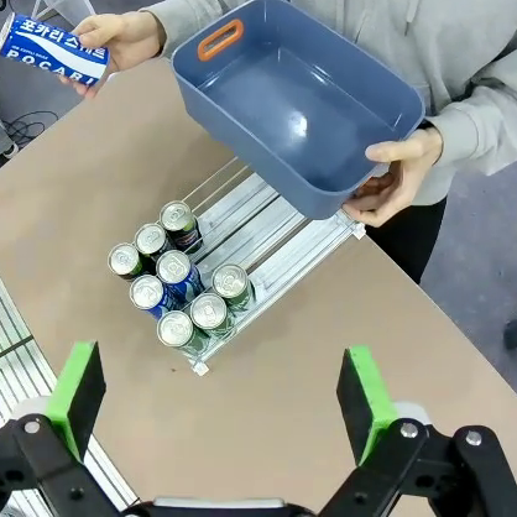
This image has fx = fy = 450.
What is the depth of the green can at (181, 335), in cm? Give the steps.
Physical size ≈ 4.6 cm
Endpoints: (170, 347), (193, 324)
Size in pixels = √((193 - 170)² + (347 - 324)²) = 33 px
Depth = focal length · physical size / size in pixels = 450 · 4.6 / 33 = 62.7 cm
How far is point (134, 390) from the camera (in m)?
0.732
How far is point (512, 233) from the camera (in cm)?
156.9
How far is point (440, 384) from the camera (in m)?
0.641
